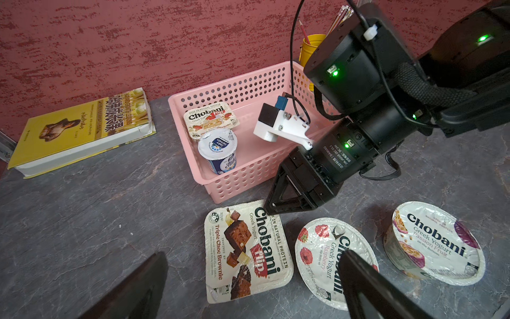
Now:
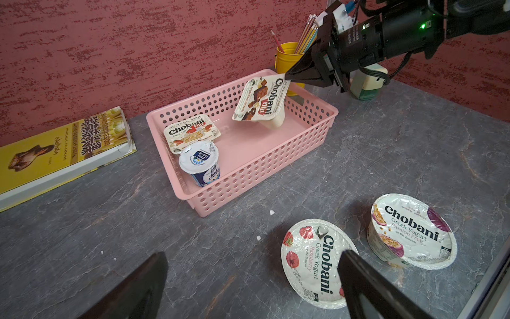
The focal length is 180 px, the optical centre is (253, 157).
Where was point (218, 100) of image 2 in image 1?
[239, 88]
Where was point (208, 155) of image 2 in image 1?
[226, 143]
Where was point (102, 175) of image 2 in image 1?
[122, 153]
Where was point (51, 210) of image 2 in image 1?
[75, 181]
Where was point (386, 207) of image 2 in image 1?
[409, 215]
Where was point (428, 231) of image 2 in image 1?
[453, 245]
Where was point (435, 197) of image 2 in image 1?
[462, 210]
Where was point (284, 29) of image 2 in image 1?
[311, 20]
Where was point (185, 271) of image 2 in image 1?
[197, 253]
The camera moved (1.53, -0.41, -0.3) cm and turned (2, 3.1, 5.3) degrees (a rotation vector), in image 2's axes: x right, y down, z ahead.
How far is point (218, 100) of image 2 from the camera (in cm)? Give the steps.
In image 1: (239, 88)
Lens distortion: small
Without the rotation = (239, 88) rotated by (-2, -3.1, -5.3) degrees = (223, 97)
Shift in x = 223 - 218 = 5 px, too small to triangulate
Estimated depth: about 47.0 cm
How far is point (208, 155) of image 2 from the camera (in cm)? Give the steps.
In image 1: (226, 143)
Lens distortion: small
Without the rotation = (226, 143) rotated by (-2, -3.1, -5.3) degrees = (215, 152)
Shift in x = 215 - 208 = 7 px, too small to triangulate
Estimated depth: about 33.2 cm
